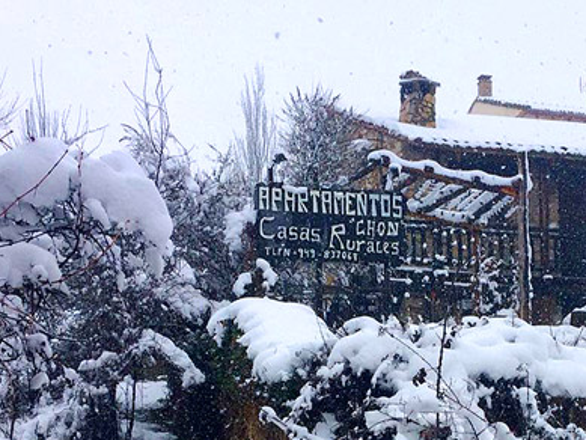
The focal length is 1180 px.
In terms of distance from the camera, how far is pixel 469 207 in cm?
1747

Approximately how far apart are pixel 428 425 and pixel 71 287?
311 cm

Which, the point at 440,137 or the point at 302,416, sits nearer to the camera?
the point at 302,416

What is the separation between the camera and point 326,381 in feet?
19.4

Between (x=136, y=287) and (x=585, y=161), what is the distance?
1124 centimetres

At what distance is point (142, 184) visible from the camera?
4.27 metres

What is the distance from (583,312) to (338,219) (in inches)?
120

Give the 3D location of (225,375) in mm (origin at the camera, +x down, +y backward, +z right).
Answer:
(1097, -8447, -471)

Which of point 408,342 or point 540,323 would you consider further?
point 540,323

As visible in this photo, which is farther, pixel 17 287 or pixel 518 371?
pixel 518 371

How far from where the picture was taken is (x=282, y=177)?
19.4 m

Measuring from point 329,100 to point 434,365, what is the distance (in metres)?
14.3

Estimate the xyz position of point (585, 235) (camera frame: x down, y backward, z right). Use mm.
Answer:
(252, -18404, 4621)

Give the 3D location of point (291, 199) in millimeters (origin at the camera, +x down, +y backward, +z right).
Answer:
(-197, -11563, -11)

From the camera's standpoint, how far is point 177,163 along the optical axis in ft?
40.9

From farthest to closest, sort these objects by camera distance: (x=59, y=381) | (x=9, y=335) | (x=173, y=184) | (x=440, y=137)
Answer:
(x=440, y=137) → (x=173, y=184) → (x=59, y=381) → (x=9, y=335)

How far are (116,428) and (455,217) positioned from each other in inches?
203

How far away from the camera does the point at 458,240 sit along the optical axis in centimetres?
1450

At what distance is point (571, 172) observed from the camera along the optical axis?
64.8ft

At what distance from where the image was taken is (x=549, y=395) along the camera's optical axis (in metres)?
6.13

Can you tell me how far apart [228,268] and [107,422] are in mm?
2406

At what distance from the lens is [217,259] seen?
12323 mm

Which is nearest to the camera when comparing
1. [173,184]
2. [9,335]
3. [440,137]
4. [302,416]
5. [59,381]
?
[9,335]
